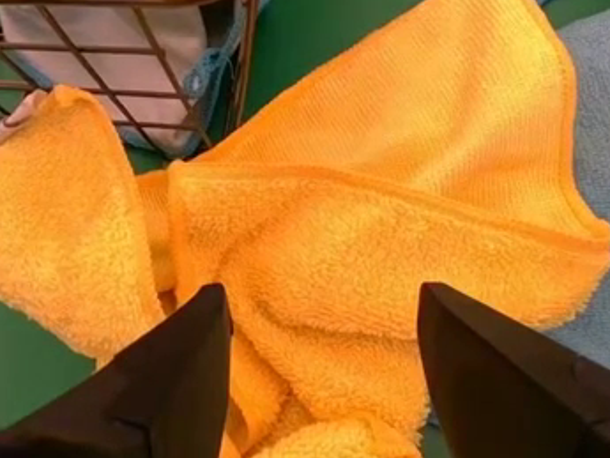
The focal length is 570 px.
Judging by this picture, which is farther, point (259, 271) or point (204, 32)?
point (204, 32)

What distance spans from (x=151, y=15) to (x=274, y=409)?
0.160 m

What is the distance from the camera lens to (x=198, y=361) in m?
0.076

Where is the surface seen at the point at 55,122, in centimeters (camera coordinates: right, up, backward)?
(-7.9, 3.4, -17.5)

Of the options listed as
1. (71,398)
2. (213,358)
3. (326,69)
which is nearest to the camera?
(71,398)

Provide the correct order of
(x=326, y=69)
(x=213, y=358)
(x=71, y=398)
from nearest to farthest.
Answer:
(x=71, y=398), (x=213, y=358), (x=326, y=69)

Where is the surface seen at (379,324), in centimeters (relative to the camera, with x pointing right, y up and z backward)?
(2.3, -3.0, -18.2)

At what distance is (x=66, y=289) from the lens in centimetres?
17.5

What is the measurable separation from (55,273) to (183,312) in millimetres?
105

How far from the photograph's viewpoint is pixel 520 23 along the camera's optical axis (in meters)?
0.199

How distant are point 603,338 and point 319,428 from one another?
104mm

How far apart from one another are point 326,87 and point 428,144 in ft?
0.149

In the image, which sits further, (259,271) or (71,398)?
(259,271)

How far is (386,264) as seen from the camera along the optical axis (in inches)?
7.16

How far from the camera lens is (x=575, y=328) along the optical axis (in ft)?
0.673

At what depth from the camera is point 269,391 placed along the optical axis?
19.2cm

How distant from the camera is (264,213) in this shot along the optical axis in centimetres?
18.4

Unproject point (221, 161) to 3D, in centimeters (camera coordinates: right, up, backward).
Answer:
(-2.9, 2.4, -19.9)

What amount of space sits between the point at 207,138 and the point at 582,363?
0.191 metres

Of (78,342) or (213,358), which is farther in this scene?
(78,342)

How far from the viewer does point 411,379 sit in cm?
19.0

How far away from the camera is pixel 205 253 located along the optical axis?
0.185m
